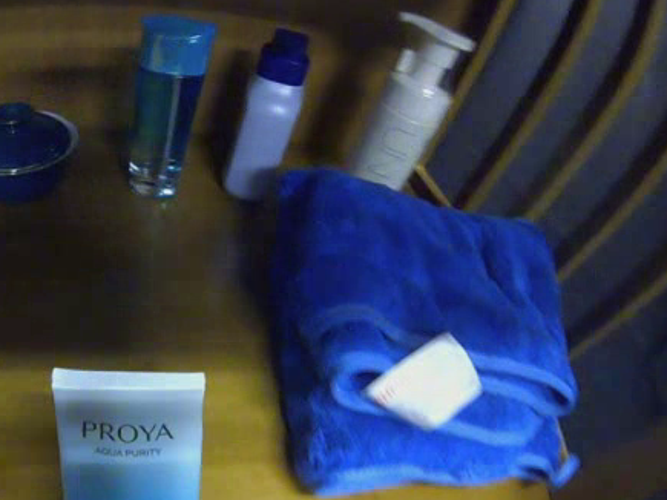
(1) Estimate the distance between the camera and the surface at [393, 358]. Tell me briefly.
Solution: About 7.8 in from the camera.
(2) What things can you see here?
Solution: Three bottles, a lidded bowl, a PROYA tube, a folded towel and a white tag
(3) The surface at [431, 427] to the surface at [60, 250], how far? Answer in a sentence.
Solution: It comes to 8.8 in.
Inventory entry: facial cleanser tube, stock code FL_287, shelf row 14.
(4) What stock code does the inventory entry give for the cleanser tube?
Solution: The stock code is FL_287.
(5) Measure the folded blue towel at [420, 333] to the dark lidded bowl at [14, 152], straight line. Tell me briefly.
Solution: roughly 9.1 in
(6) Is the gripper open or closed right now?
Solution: I can't tell, because no gripper fingers are visible in the photo.
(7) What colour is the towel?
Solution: The towel is bright blue.
